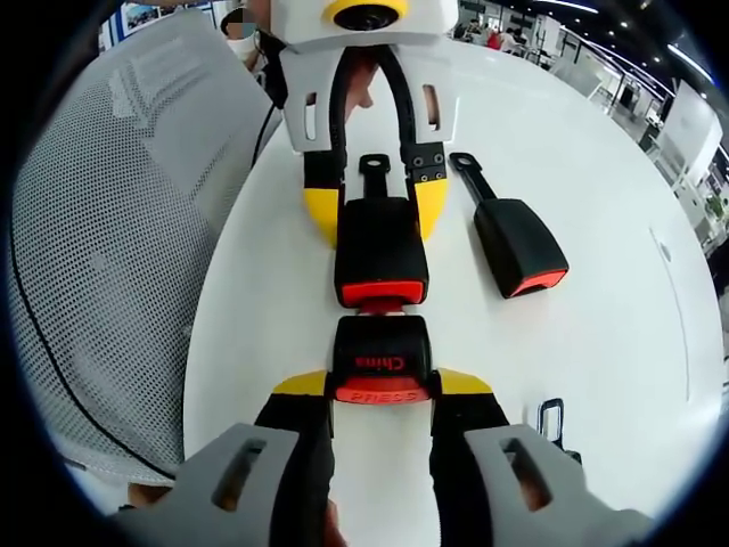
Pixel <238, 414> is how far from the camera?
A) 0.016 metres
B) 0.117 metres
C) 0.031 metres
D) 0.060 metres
B
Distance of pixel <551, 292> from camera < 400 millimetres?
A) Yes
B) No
A
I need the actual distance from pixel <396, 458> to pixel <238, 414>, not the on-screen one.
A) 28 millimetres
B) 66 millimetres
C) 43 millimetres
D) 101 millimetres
D
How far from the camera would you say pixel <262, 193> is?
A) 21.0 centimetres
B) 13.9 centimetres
A
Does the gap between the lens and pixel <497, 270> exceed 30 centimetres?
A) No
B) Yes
A
